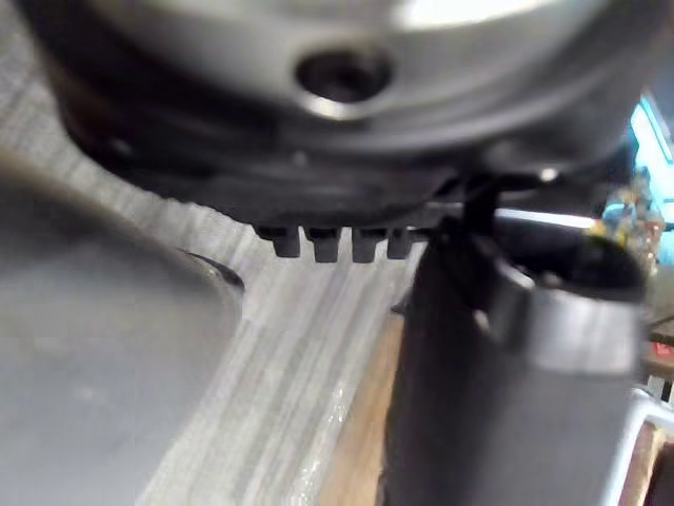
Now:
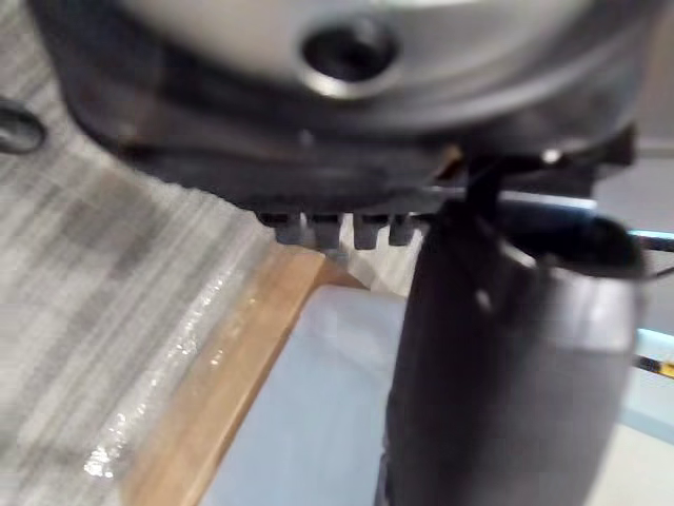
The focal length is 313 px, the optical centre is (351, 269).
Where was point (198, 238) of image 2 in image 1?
[335, 300]
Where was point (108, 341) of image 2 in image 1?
[289, 383]
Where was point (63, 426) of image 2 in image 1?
[268, 443]
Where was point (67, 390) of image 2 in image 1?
[269, 419]
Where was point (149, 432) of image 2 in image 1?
[318, 442]
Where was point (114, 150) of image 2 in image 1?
on the gripper
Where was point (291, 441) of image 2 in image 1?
hidden
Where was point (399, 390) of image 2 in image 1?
on the gripper
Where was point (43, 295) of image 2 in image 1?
[251, 361]
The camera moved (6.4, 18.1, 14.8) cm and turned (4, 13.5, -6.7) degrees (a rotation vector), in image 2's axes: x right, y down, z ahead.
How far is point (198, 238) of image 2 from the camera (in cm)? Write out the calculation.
Match in image 1: (335, 300)
Lens distortion: small
Without the rotation = (335, 300) rotated by (-4, -13.5, 6.7) degrees = (253, 317)
Shift in y = 317 - 238 = 79 px
Pixels from centre = 317 - 269 = 48 px
Depth = (focal length · move down - pixels from centre · move ahead) / shift = (313 · 18.1 - 48 · 14.8) / 79 = (5665.3 - 710.4) / 79 = 4954.9 / 79 = 62.7 cm
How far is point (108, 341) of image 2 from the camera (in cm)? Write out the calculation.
Match in image 1: (289, 383)
Lens distortion: small
Without the rotation = (289, 383) rotated by (-4, -13.5, 6.7) degrees = (188, 406)
Shift in x = 188 - 108 = 80 px
Pixels from centre = 188 - 351 = -163 px
Depth = (focal length · move right - pixels from centre · move ahead) / shift = (313 · 6.4 - (-163) · 14.8) / 80 = (2003.2 - (-2412.4)) / 80 = 4415.6 / 80 = 55.2 cm
